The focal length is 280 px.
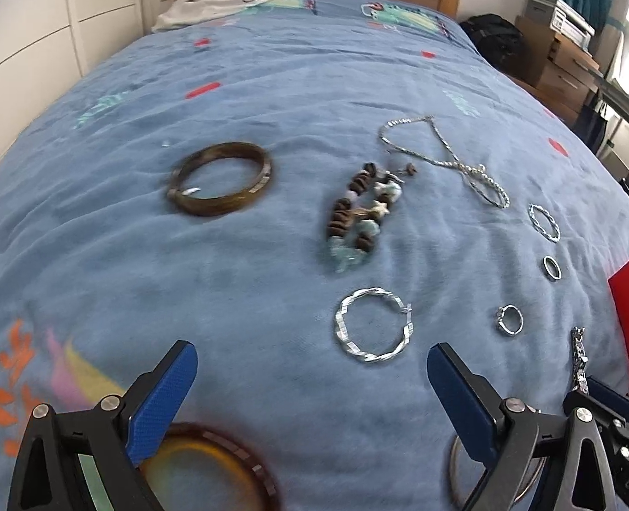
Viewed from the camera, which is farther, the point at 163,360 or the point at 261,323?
the point at 261,323

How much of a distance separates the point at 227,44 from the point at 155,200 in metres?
0.497

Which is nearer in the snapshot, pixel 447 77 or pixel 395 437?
pixel 395 437

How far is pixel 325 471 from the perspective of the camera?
3.85 inches

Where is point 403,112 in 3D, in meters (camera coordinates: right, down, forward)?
(0.097, -0.156, 0.271)

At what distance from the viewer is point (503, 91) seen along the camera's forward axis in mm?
460

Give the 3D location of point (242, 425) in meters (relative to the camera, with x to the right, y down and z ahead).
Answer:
(-0.032, 0.075, 0.106)

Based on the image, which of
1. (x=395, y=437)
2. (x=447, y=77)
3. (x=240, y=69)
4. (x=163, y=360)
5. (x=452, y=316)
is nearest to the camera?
(x=163, y=360)

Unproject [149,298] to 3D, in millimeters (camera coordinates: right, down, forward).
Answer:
(-89, 23, 133)

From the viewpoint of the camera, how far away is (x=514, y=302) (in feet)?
0.476

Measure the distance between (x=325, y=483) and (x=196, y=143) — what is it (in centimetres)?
25.0

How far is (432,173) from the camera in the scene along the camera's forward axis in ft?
0.679

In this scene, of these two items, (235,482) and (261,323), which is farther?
(261,323)

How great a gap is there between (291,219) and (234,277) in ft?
0.163

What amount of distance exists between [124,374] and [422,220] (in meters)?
0.199

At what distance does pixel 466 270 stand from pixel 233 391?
0.147 meters

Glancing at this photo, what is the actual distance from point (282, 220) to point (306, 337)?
71 millimetres

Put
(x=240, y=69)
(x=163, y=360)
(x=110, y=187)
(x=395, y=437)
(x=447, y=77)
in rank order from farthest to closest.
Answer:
(x=447, y=77)
(x=240, y=69)
(x=110, y=187)
(x=395, y=437)
(x=163, y=360)

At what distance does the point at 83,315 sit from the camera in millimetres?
123

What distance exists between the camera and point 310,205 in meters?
0.177

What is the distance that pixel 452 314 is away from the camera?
141mm

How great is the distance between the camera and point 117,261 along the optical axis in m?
0.144

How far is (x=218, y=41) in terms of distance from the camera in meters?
0.476
